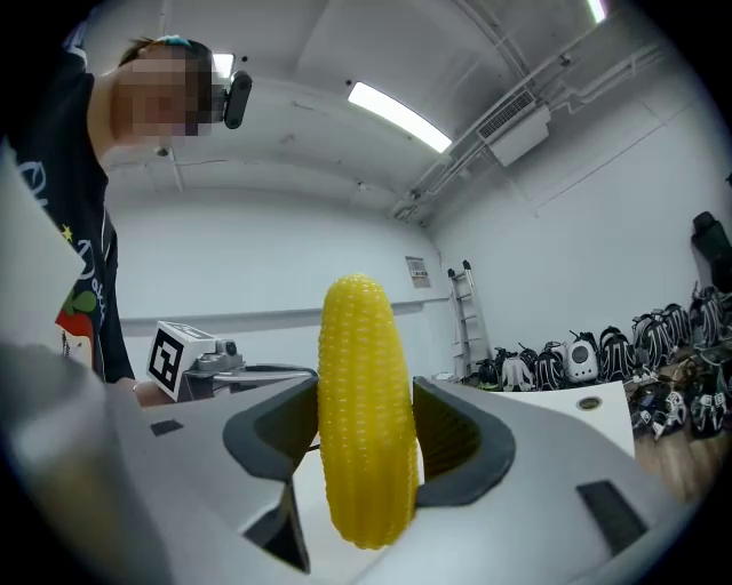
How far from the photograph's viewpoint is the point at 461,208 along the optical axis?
2.629 m

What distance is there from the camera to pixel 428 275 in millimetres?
2807

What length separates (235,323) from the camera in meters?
1.387

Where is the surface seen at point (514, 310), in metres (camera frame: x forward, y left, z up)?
(1.989, -2.060, -0.260)

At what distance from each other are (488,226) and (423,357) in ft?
7.305

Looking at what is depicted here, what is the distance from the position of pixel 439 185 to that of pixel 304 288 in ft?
8.248

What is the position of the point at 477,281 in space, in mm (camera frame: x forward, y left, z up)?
(2490, -1765, 161)

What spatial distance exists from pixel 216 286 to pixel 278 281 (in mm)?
605

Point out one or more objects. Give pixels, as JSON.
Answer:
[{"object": "corn cob", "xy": [367, 410]}]

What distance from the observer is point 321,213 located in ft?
7.159

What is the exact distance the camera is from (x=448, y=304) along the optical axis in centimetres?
291.0

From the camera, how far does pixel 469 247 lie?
8.484ft

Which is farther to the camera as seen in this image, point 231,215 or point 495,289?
point 495,289

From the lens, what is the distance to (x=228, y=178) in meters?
1.525

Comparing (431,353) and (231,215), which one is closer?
(231,215)

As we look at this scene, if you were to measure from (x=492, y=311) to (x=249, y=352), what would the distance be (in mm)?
3123

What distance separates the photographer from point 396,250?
8.609 feet
